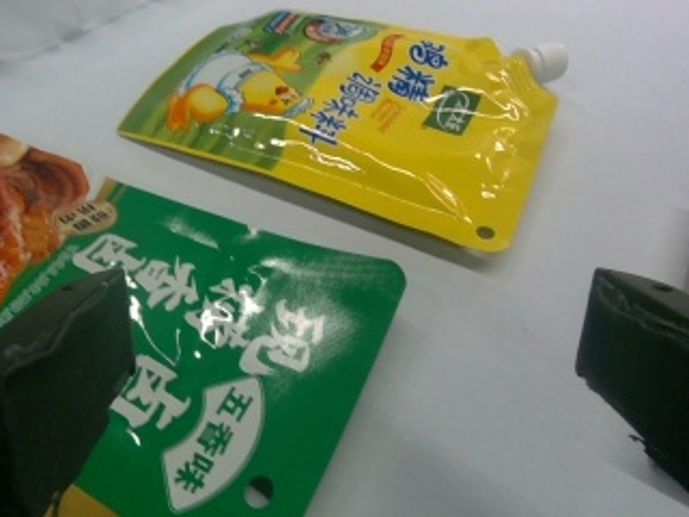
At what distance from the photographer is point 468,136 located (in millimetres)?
217

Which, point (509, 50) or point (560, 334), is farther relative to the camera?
point (509, 50)

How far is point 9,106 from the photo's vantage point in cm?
25.7

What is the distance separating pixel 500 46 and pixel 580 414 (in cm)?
23.5

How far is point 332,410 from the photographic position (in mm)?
136

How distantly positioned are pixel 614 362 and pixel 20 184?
23.3 centimetres

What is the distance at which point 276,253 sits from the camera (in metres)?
0.176

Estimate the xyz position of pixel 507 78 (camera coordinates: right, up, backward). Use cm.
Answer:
(8.1, 9.0, -23.9)

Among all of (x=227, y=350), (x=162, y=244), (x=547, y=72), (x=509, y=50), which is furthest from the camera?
(x=509, y=50)

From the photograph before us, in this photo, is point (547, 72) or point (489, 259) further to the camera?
point (547, 72)

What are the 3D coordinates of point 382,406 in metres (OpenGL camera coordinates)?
(0.012, -0.047, -0.152)

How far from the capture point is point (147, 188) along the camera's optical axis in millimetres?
214

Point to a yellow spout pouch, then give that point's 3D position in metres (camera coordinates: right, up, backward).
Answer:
(354,106), at (0.004, 0.073, -0.224)

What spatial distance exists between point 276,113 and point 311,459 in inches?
6.12

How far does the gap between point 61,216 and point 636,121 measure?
27.5 cm

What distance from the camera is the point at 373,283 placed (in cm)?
15.9

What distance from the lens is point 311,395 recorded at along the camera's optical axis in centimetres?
14.0

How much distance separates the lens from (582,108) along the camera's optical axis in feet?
0.823
